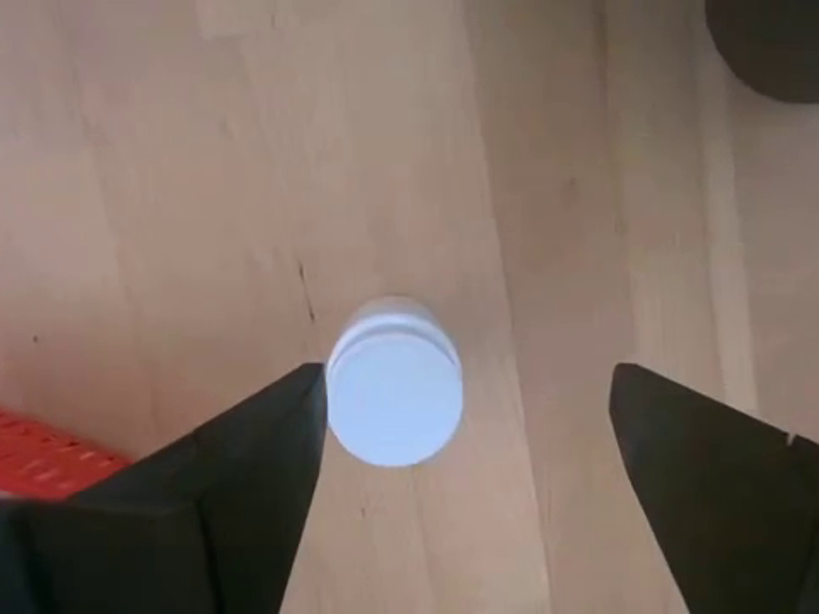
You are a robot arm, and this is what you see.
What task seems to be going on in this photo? A gripper seems to be moving in to pick up a small white cylindrical object.
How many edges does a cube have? A cube has 12 edges.
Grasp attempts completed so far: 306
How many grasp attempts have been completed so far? So far, 306 grasp attempts have been completed.
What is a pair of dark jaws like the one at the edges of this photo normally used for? They are normally used for grasping and holding things.
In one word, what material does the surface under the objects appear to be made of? Wood
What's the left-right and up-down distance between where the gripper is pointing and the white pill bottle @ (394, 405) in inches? 0.5 to the left, then 0.6 down
